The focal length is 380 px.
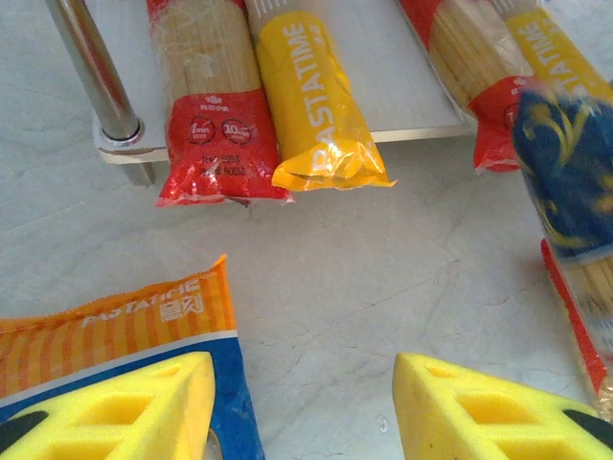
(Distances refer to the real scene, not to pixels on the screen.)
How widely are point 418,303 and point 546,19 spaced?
29.7cm

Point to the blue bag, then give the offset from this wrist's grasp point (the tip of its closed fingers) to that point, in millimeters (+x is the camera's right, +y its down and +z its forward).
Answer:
[116,320], offset (-119, 22, 147)

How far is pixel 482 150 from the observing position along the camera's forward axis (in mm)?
294

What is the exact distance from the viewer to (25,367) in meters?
0.219

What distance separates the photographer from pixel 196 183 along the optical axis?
242mm

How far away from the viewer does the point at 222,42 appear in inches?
11.23

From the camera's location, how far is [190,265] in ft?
1.016

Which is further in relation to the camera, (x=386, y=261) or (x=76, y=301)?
(x=386, y=261)

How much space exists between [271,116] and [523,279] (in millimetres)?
276

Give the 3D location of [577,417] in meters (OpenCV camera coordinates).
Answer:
(0.045, 0.031, 0.061)

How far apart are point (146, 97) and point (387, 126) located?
0.647ft

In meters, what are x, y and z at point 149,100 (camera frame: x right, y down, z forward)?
(-0.118, -0.103, 0.292)

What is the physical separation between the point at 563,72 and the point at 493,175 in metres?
0.111

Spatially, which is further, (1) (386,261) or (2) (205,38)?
(1) (386,261)

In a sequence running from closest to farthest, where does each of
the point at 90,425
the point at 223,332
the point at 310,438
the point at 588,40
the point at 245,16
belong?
the point at 90,425 < the point at 223,332 < the point at 310,438 < the point at 245,16 < the point at 588,40

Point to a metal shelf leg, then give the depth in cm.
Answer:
[91, 67], 21.8 cm

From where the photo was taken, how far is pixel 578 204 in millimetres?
148

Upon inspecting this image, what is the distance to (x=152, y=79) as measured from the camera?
30.1 cm

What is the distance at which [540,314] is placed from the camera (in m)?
0.340
